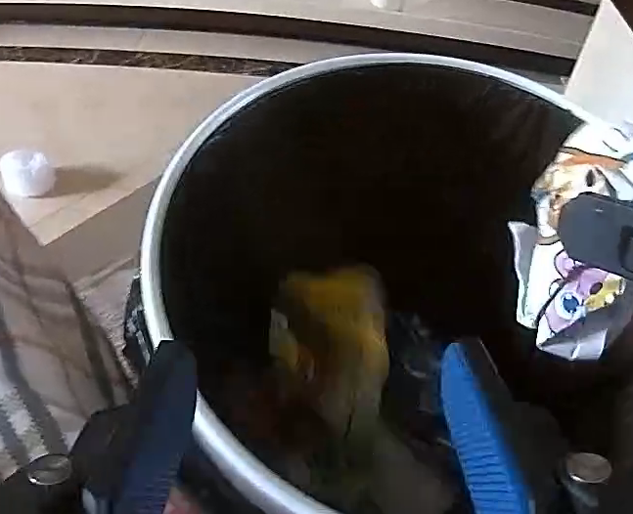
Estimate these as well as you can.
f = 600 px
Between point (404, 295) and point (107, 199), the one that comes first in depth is point (404, 295).
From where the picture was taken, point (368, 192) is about 27.8 centimeters away.
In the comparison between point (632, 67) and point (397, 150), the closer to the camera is point (397, 150).
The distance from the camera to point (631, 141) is 15.3 centimeters.
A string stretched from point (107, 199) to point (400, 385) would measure 69.8 centimeters.
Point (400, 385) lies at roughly 29.1 centimeters from the camera.
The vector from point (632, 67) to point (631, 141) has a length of 59.1 centimeters.
